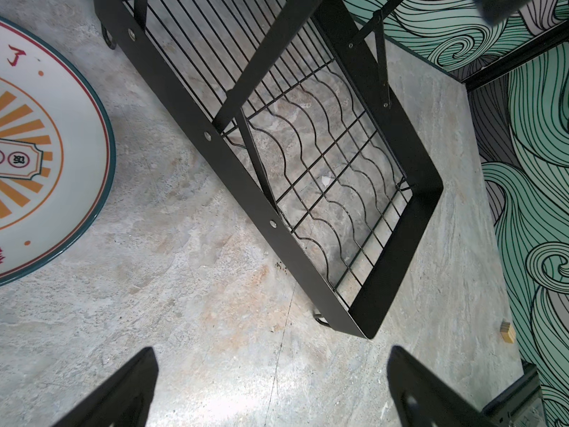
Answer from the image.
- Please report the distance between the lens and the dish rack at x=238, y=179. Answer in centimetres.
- approximately 22.2 cm
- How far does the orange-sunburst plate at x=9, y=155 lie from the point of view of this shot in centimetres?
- approximately 17.8 cm
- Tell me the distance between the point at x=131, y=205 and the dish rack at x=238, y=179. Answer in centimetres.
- approximately 10.3 cm
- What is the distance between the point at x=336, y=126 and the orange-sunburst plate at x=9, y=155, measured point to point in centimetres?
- approximately 35.3 cm
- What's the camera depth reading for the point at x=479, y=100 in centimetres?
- approximately 73.6 cm
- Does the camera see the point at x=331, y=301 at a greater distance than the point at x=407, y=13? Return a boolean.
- false
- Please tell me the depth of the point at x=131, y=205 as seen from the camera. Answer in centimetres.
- approximately 21.9 cm
